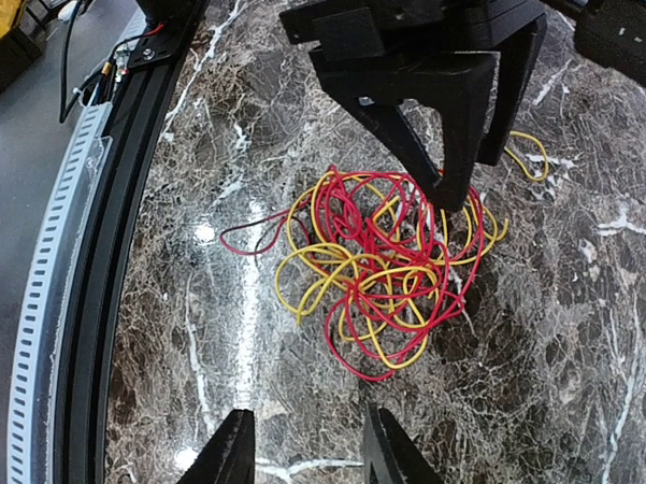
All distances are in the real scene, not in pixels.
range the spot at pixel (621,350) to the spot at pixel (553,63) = 9.5 inches
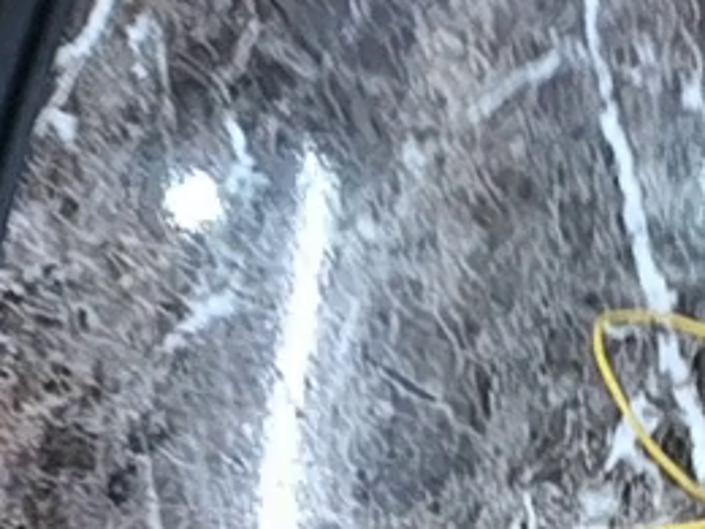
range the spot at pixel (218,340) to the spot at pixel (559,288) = 3.8 inches
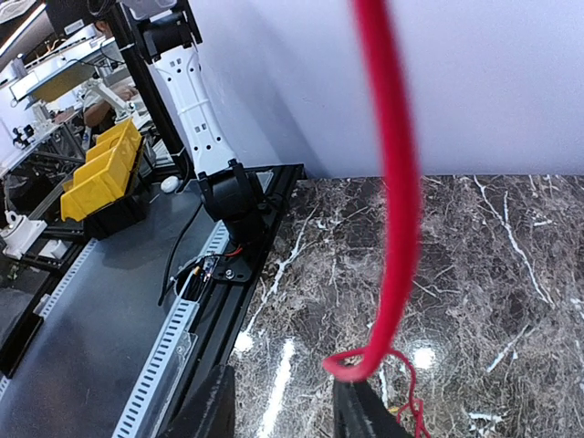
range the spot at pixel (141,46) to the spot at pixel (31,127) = 127.8 inches
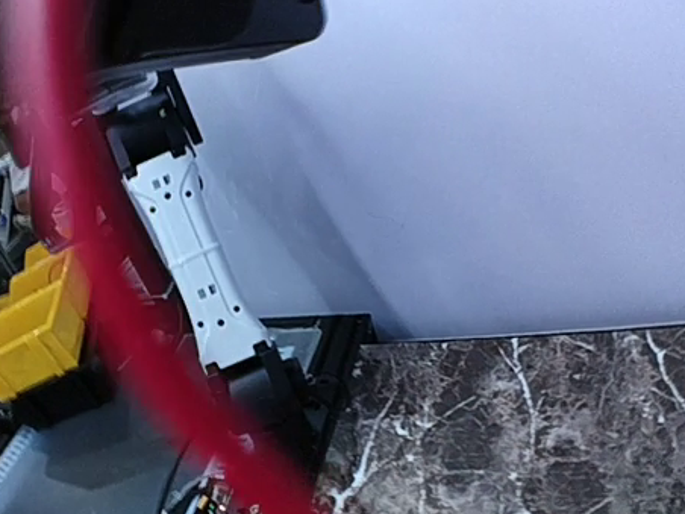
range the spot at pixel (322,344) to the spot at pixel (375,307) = 3.4 inches
